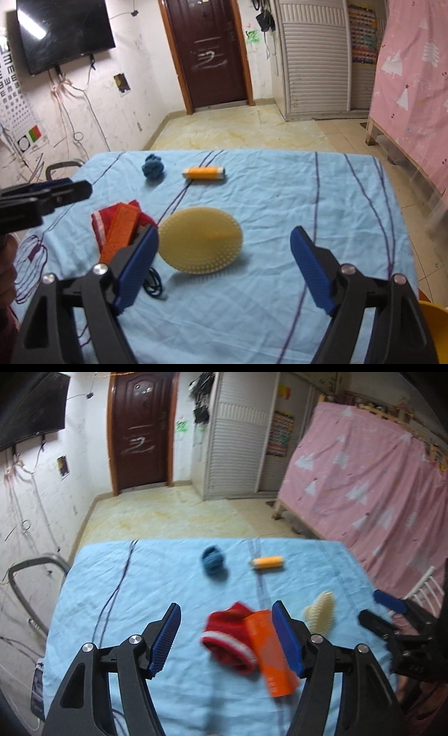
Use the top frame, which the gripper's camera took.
What's the depth of the spot at (347, 211) in this frame (centimeters)? Reply in plain English.
Answer:
The depth is 18.7 centimeters.
What's the depth of the counter near (285, 201) in this frame (centimeters)? Reply in plain English.
Answer:
The depth is 21.9 centimeters.
What's the depth of the spot at (148, 16) in this frame (centimeters)? Reply in plain English.
Answer:
The depth is 170.4 centimeters.
